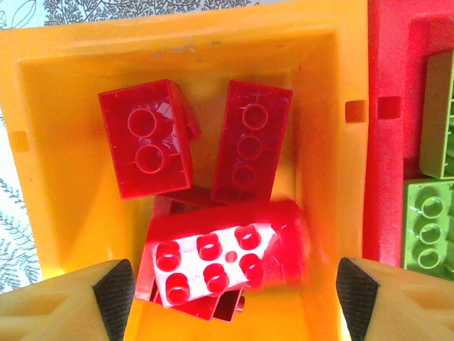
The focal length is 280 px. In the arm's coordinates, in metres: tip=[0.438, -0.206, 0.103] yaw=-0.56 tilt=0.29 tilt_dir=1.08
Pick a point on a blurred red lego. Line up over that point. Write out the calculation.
Blurred red lego: at (227, 259)
Going straight down, the gripper lands at: (235, 242)
Error right in the image ≈ -0.003 m
Error up in the image ≈ -0.008 m
Image right, in the arm's axes = (cos(yaw), sin(yaw)) = (cos(-0.56), sin(-0.56)) = (0.847, -0.531)
Image up, in the arm's axes = (-sin(yaw), cos(yaw)) = (0.531, 0.847)
Move = error right × image right + error up × image up = -0.003 × (0.847, -0.531) + (-0.008) × (0.531, 0.847) = (-0.007, -0.005) m
New position = tip + move = (0.438, -0.206) + (-0.007, -0.005) = (0.431, -0.211) m
Distance to move = √((-0.007)² + (-0.005)²) = 0.009 m
Lined up before moving (within 0.02 m)? 0.009 < 0.02, so yes
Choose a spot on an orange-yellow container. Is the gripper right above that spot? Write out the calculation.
Orange-yellow container: at (57, 177)
Going straight down, the gripper lands at: (235, 242)
Error right in the image ≈ -0.065 m
Error up in the image ≈ 0.031 m
Image right, in the arm's axes = (cos(yaw), sin(yaw)) = (cos(-0.56), sin(-0.56)) = (0.847, -0.531)
Image up, in the arm's axes = (-sin(yaw), cos(yaw)) = (0.531, 0.847)
Move = error right × image right + error up × image up = -0.065 × (0.847, -0.531) + 0.031 × (0.531, 0.847) = (-0.039, 0.061) m
New position = tip + move = (0.438, -0.206) + (-0.039, 0.061) = (0.399, -0.145) m
Distance to move = √((-0.039)² + 0.061²) = 0.072 m
Lined up (within 0.02 m)? 0.072 ≥ 0.02, so no
